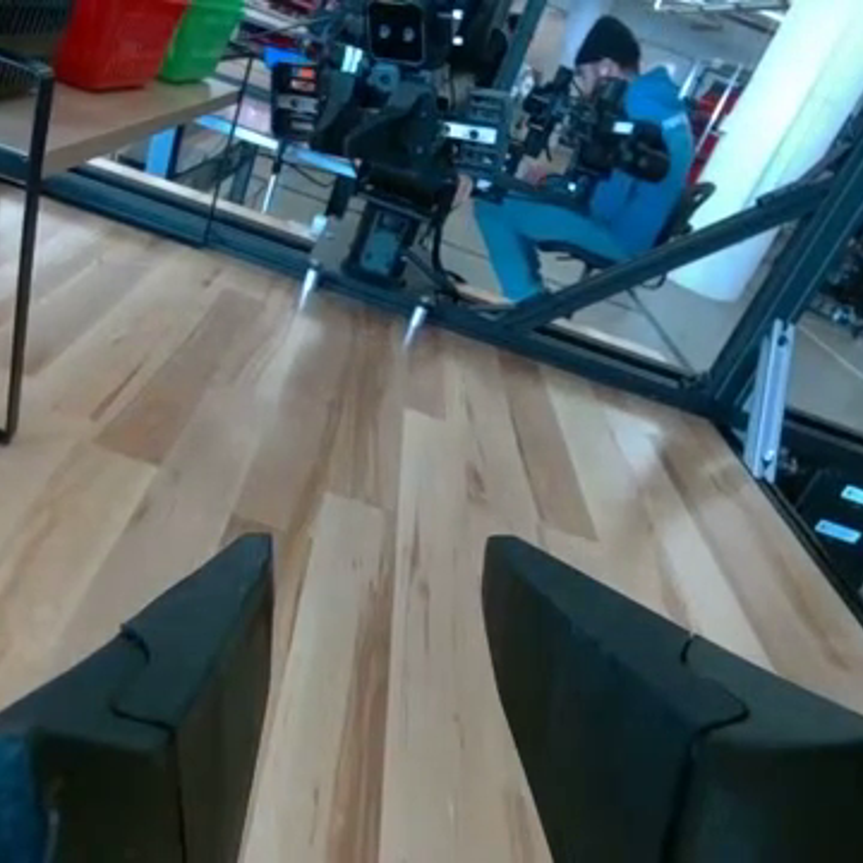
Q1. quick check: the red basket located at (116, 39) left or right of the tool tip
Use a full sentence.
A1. With respect to the fingers, the red basket located at (116, 39) is located on the left.

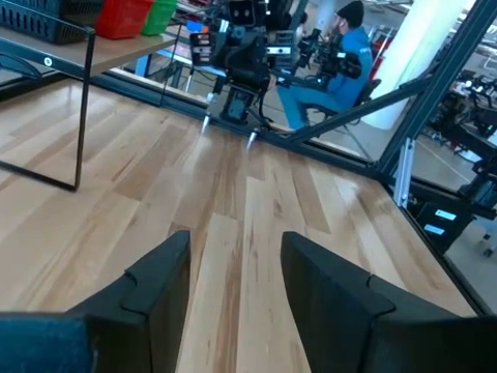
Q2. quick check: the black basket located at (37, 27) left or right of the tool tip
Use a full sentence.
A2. With respect to the fingers, the black basket located at (37, 27) is located on the left.

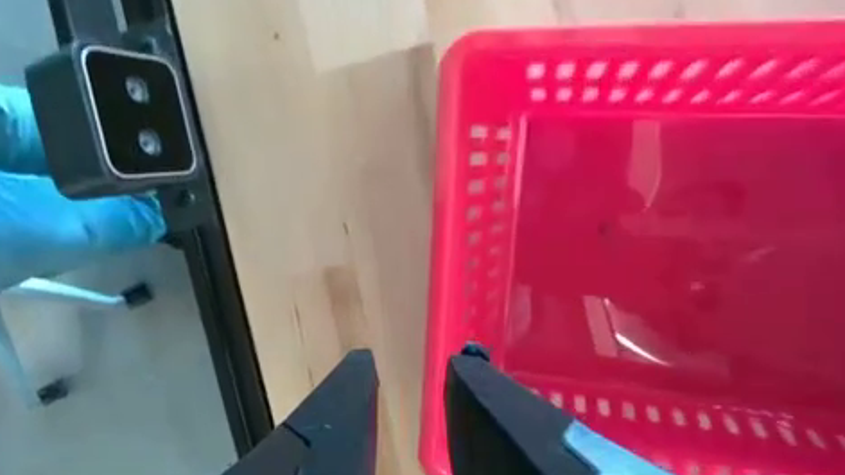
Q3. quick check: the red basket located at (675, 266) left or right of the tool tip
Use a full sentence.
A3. With respect to the fingers, the red basket located at (675, 266) is located on the right.

